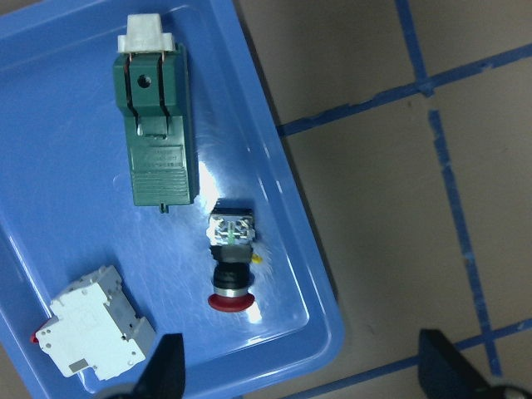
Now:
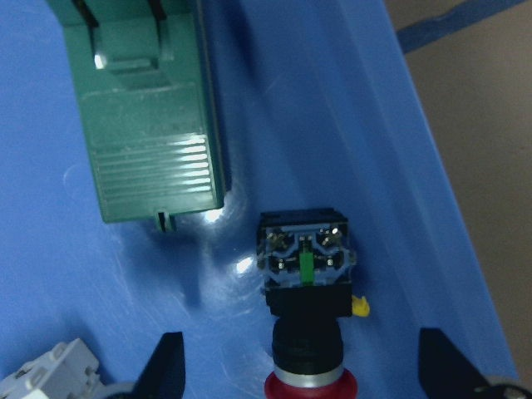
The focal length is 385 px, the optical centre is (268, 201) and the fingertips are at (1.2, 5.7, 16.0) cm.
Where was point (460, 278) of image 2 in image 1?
[304, 248]
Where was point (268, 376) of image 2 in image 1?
[211, 293]
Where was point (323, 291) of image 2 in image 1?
[238, 249]
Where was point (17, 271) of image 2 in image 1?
[84, 226]
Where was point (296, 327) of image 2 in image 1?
[225, 266]
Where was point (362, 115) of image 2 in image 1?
[264, 165]
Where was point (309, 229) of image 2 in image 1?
[233, 218]
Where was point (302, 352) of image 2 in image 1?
[228, 278]
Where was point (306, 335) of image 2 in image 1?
[229, 270]
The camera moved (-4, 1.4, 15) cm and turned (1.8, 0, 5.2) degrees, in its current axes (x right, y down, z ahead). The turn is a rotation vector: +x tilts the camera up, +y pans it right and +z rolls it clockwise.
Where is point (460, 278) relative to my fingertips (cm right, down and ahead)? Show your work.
Match in image 1: (304, 248)
Lens distortion: small
Without the rotation = (304, 248) rotated by (-1.8, 0, -5.2) degrees = (309, 257)
Parallax in x = 309 − 460 = -151 px
Pixels from centre = 309 − 268 = 41 px
Depth = (focal length × move right − pixels from centre × move ahead) / parallax = (385 × (-4) − 41 × 15) / (-151) = (-1540 − 615) / (-151) = -2155 / (-151) = 14.3 cm
Right of the camera = (x − centre x) × depth / focal length = (460 − 268) × 14.3 / 385 = 7.1 cm
Down from the camera = (y − centre y) × depth / focal length = (278 − 201) × 14.3 / 385 = 2.9 cm
From the fingertips = (right, down, depth) − fingertips = (7.1, 2.9, 14.3) − (1.2, 5.7, 16.0) = (5.9, -2.8, -1.7) cm
If I closed now, would that point be between the fingertips? no
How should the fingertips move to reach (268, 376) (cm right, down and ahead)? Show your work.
Match in image 1: (211, 293)
Lens distortion: small
Without the rotation = (211, 293) rotated by (-1.8, 0, -5.2) degrees = (220, 311)
Parallax in y = 311 − 376 = -65 px
Pixels from centre = 311 − 201 = 110 px
Depth = (focal length × move down − pixels from centre × move ahead) / parallax = (385 × 1.4 − 110 × 15) / (-65) = (539 − 1650) / (-65) = -1111 / (-65) = 17.1 cm
Right of the camera = (x − centre x) × depth / focal length = (268 − 268) × 17.1 / 385 = 0.0 cm
Down from the camera = (y − centre y) × depth / focal length = (376 − 201) × 17.1 / 385 = 7.8 cm
From the fingertips = (right, down, depth) − fingertips = (0.0, 7.8, 17.1) − (1.2, 5.7, 16.0) = (-1.2, 2.1, 1.1) cm
If I closed now, would that point be between the fingertips? no
